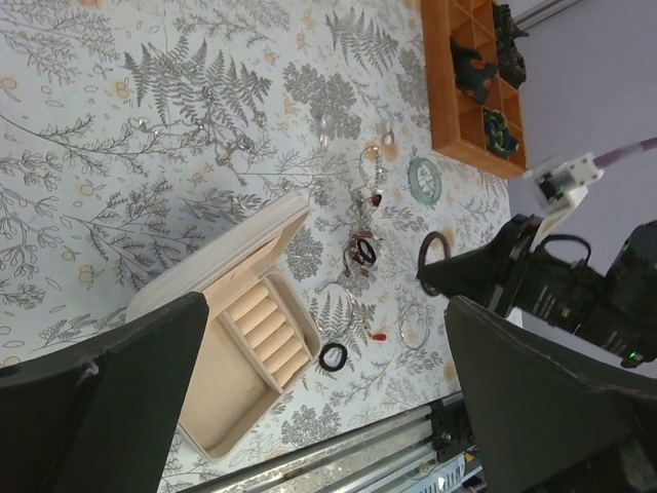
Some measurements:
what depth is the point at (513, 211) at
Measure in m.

0.835 m

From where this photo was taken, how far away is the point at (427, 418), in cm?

56.3 cm

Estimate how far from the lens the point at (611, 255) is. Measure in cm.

75.0 cm

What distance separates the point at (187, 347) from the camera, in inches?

5.2 in

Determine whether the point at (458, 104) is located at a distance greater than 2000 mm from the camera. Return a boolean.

false

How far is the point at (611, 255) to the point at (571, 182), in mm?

571 mm

